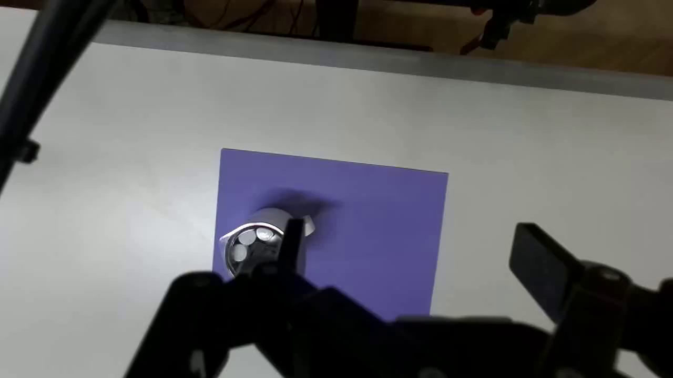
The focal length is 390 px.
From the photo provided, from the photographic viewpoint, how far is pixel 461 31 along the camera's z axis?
4.852 feet

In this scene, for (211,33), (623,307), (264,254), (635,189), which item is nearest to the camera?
(623,307)

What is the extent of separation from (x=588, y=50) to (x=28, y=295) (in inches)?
71.81

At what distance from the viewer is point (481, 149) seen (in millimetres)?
549

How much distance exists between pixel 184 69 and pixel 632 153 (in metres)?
0.642

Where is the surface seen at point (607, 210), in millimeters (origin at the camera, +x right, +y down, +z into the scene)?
(392, 29, 564)

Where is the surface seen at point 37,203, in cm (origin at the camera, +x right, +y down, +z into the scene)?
(-43.1, 1.9, 55.3)

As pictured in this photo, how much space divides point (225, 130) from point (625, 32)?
5.425ft

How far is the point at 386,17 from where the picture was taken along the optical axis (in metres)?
1.469

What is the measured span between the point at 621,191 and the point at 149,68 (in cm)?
69.1

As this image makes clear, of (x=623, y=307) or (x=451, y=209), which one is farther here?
(x=451, y=209)

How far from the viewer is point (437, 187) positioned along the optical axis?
1.819ft

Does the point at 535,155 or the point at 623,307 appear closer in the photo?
the point at 623,307

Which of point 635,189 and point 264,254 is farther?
point 635,189

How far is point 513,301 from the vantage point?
582 millimetres

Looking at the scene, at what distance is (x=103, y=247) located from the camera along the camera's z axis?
1.848 ft

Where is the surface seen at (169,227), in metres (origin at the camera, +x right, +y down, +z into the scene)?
(-0.246, 0.053, 0.561)

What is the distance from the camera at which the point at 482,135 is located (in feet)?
1.792

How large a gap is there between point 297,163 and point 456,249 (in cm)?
26.5

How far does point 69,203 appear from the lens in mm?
554

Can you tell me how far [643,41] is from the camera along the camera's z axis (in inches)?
58.46

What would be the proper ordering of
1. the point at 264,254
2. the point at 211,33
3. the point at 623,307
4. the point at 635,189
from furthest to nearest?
the point at 635,189
the point at 211,33
the point at 264,254
the point at 623,307

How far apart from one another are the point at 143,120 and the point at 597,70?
64.1 cm
